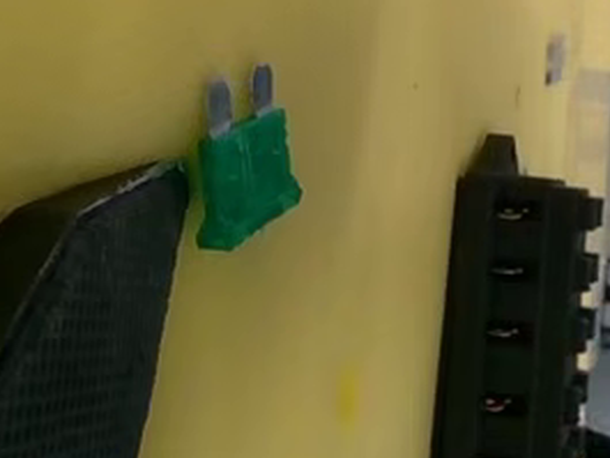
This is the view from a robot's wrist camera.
For my depth test, please say which of the green fuse at (245,173) and the spot at pixel (569,433) is the farther object.

The spot at pixel (569,433)

Depth estimate for the spot at pixel (65,24), please.

8.9 centimetres

I want to know how far the spot at pixel (49,284) is from the camera.

7.0 centimetres

Depth check: is the spot at pixel (169,120) in front of the spot at pixel (427,222) from the camera's point of view?

Yes

distance the green fuse at (245,173) and the spot at pixel (427,222)

12.3 centimetres

is the spot at pixel (21,373) more distant from the lens than the spot at pixel (537,429)

No

Kindly provide the distance between the spot at pixel (65,24) and the spot at pixel (21,373).

3.8 centimetres

